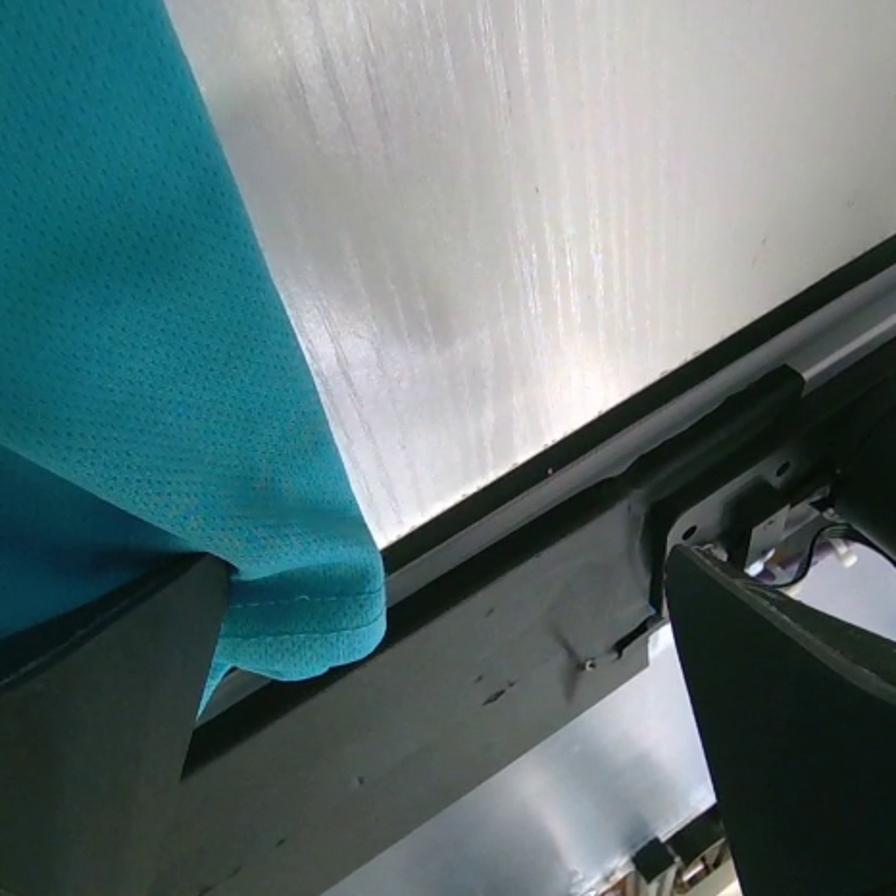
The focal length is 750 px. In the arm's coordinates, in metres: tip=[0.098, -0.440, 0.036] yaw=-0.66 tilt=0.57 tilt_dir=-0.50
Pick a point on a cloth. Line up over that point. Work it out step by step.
Cloth: pixel (74, 395)
Spot straight below the gripper: (371, 495)
Error right in the picture ≈ -0.046 m
Error up in the picture ≈ 0.051 m
Picture right, in the arm's axes = (cos(yaw), sin(yaw)) = (cos(-0.66), sin(-0.66)) = (0.790, -0.613)
Picture up, in the arm's axes = (-sin(yaw), cos(yaw)) = (0.613, 0.790)
Move = error right · picture right + error up · picture up = -0.046 · (0.790, -0.613) + 0.051 · (0.613, 0.790) = (-0.005, 0.068) m
New position = tip + move = (0.098, -0.440) + (-0.005, 0.068) = (0.093, -0.372) m
Distance to move = √((-0.005)² + 0.068²) = 0.068 m
Already lined up (within 0.02 m)? 0.068 ≥ 0.02, so no
